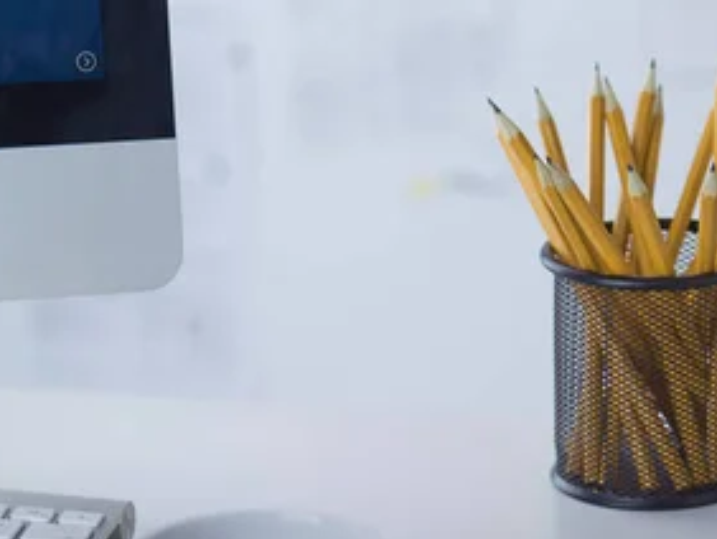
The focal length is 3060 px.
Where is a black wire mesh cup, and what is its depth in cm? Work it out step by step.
Position in the image: (654, 385)
Edges: (647, 507), (664, 225)
Size in the image = √((664 - 647)² + (507 - 225)²) = 283 px
Actual size ≈ 11.7 cm
Depth = focal length × actual size / size in the image = 3060 × 11.7 / 283 = 126.5 cm
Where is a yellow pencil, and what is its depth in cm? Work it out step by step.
Position in the image: (636, 148)
Edges: (619, 247), (654, 62)
Size in the image = √((654 - 619)² + (247 - 62)²) = 188 px
Actual size ≈ 8.0 cm
Depth = focal length × actual size / size in the image = 3060 × 8.0 / 188 = 130.2 cm
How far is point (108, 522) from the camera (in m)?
1.242
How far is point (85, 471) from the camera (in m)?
1.381
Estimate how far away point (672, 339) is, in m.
1.252
